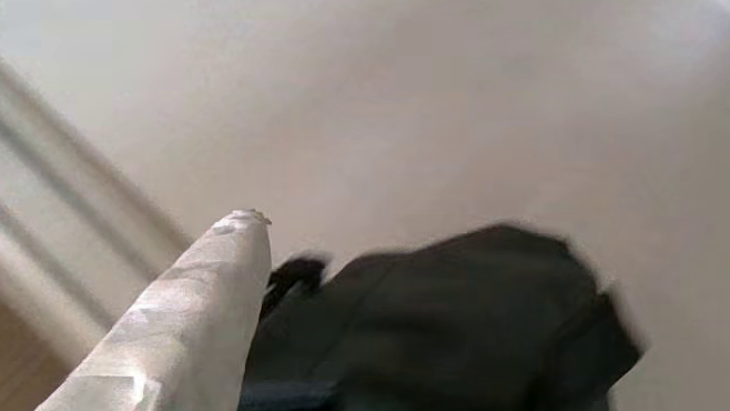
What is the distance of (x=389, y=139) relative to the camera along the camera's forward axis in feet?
1.832

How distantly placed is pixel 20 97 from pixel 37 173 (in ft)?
0.199

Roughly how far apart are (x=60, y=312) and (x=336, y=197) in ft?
0.658

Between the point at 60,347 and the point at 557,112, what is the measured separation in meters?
0.389

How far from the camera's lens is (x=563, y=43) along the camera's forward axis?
0.574 m

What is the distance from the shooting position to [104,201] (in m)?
0.535

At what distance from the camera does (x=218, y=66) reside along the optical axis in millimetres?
583

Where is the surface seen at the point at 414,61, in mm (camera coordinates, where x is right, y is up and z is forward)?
(42, 114, 589)

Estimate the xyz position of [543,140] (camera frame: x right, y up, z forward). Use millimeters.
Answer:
(135, 49, 537)

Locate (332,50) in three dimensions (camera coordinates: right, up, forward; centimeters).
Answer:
(-2.3, 12.2, 59.6)

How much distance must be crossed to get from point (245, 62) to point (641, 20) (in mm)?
313

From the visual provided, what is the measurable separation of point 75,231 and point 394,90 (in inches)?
9.95

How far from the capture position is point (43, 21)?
584 mm

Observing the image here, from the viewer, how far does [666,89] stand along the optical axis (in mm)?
528

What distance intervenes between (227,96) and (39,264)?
178mm

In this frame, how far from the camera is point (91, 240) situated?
527 millimetres

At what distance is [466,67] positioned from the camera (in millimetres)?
582

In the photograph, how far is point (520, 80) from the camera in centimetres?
56.7
